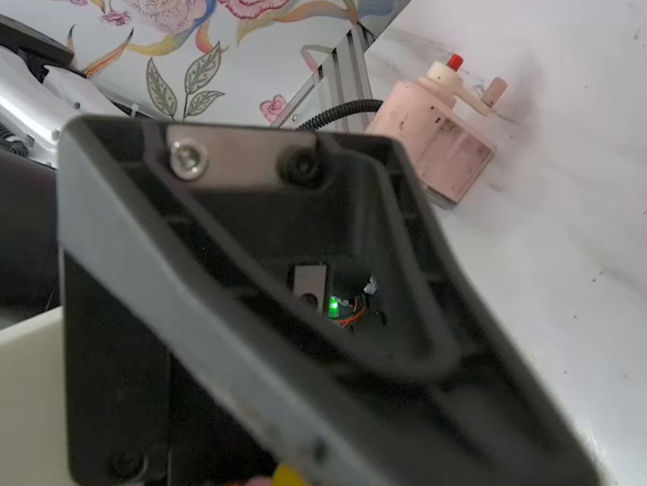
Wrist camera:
Out of pixel (252, 23) and pixel (6, 125), which one is the farther away?
Answer: pixel (252, 23)
What's the camera depth reading for pixel (452, 154) in mm?
Answer: 357
Does the camera see pixel (90, 160) at a greater distance than pixel (515, 62)? Answer yes or no.
Answer: no
Which of pixel (269, 232) and pixel (434, 153) is the camera farther from?
Answer: pixel (434, 153)
How far from pixel (515, 62) is pixel (252, 23) in mm?
Answer: 342
In three-dimensional space, how far apart are pixel (6, 125) and pixel (269, 232) in mm?
Answer: 329
